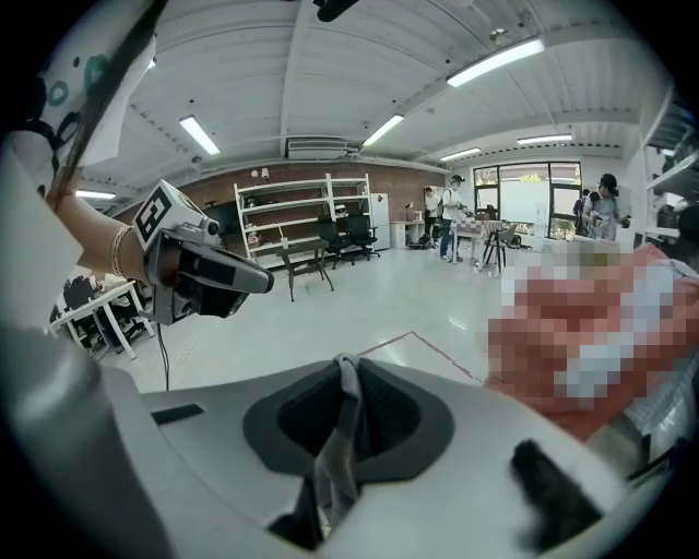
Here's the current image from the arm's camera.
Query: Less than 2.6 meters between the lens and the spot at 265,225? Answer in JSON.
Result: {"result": false}
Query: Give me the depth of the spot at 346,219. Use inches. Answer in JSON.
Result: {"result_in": 146.7}
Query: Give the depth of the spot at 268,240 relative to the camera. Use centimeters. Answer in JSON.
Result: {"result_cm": 353.9}
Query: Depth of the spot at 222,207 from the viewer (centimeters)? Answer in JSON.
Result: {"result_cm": 284.2}
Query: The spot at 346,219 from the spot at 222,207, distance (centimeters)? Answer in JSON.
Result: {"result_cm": 282.7}
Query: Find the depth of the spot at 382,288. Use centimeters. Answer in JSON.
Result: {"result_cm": 213.7}
